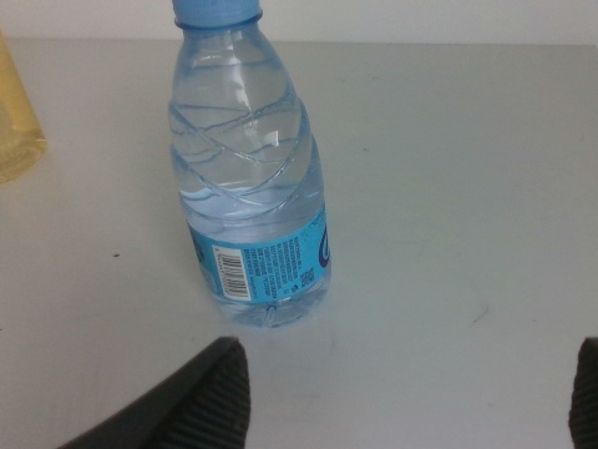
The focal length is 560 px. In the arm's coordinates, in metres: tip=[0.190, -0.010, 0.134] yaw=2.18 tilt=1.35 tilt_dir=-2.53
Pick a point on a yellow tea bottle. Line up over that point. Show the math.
Yellow tea bottle: pixel (14, 135)
Spot straight below the gripper: below the picture
Offset right in the picture ~ -0.273 m
Offset up in the picture ~ 0.293 m
Picture right, in the arm's axes = (cos(yaw), sin(yaw)) = (cos(2.18), sin(2.18)) = (-0.572, 0.820)
Picture up, in the arm's axes = (-sin(yaw), cos(yaw)) = (-0.820, -0.572)
Move = offset right * picture right + offset up * picture up = -0.273 * (-0.572, 0.820) + 0.293 * (-0.820, -0.572) = (-0.084, -0.391) m
Target = tip + move = (0.190, -0.010) + (-0.084, -0.391) = (0.106, -0.401) m
Length of the move = sqrt((-0.084)**2 + (-0.391)**2) = 0.400 m
Already lined up (within 0.02 m)? 0.400 >= 0.02, so no
